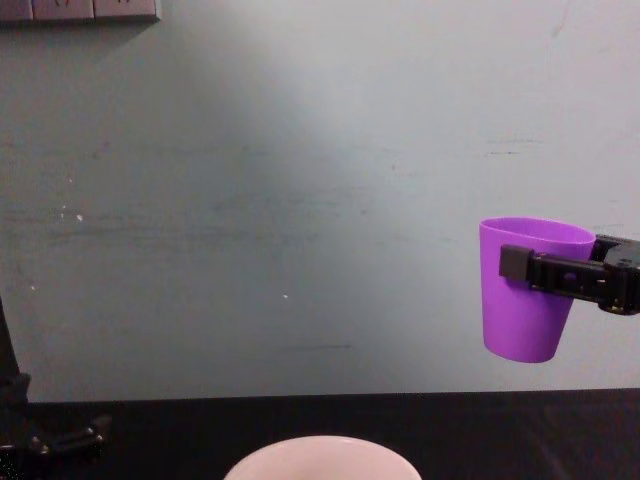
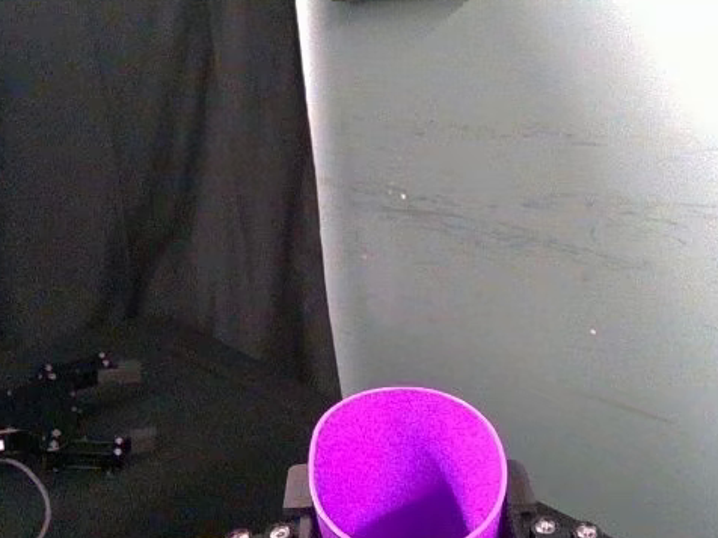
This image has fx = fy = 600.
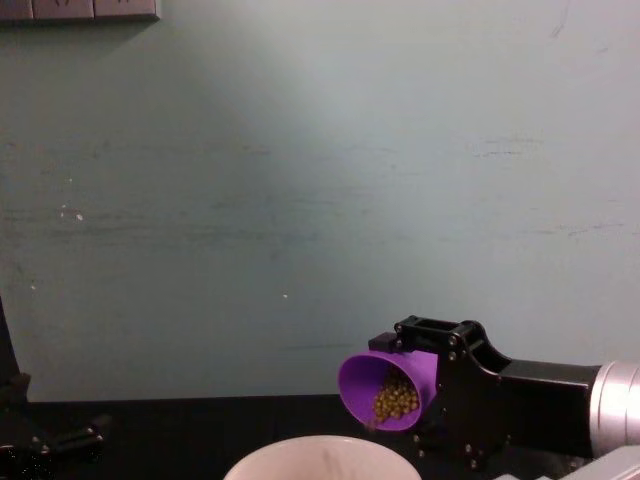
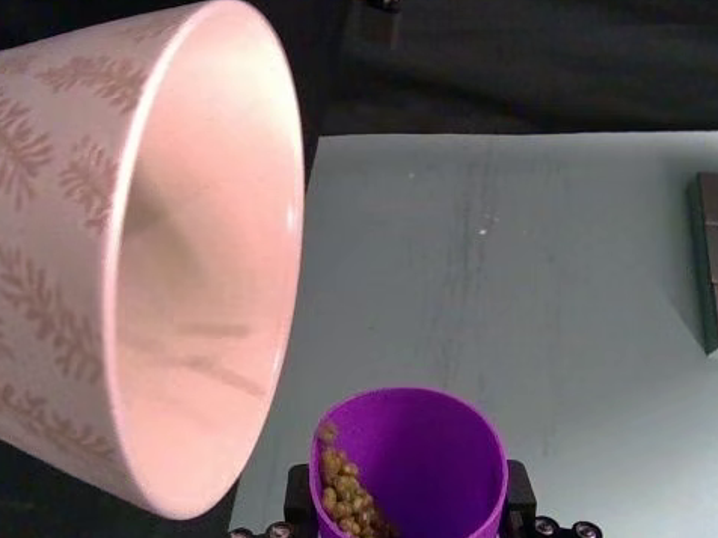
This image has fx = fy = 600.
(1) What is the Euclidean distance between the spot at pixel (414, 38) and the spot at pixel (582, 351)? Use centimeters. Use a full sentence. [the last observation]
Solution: The vector from the spot at pixel (414, 38) to the spot at pixel (582, 351) has a length of 48.7 centimeters.
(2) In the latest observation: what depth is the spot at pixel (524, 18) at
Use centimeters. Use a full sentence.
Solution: From the lens, the spot at pixel (524, 18) is about 80.2 centimeters away.
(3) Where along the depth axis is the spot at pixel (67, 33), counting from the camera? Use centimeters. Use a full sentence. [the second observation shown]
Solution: From where the picture was taken, the spot at pixel (67, 33) is about 78.3 centimeters away.
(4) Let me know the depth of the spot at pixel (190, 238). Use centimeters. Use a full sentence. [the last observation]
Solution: Seen from the camera, the spot at pixel (190, 238) lies at a depth of 22.1 centimeters.
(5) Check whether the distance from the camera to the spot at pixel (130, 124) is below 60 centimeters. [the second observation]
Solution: no
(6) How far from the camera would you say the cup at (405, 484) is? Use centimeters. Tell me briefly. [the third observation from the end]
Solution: The cup at (405, 484) is at a depth of 17.2 centimeters.
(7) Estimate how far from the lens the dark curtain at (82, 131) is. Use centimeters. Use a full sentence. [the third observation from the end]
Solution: The dark curtain at (82, 131) has a depth from the camera of 82.4 centimeters.
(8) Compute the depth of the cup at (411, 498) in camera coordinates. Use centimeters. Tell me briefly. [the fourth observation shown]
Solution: The camera depth at the cup at (411, 498) is 17.4 centimeters.
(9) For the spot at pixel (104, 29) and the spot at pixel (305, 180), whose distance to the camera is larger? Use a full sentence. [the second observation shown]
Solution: Looking at the spot at pixel (104, 29) and the spot at pixel (305, 180), the one further back is the spot at pixel (305, 180).
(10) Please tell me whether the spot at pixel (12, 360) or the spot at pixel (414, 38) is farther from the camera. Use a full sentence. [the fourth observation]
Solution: Ranking the spot at pixel (12, 360) and the spot at pixel (414, 38) by depth, the farther comes out as the spot at pixel (414, 38).
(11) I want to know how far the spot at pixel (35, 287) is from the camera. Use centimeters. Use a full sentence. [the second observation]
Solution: From where the picture was taken, the spot at pixel (35, 287) is about 83.5 centimeters away.
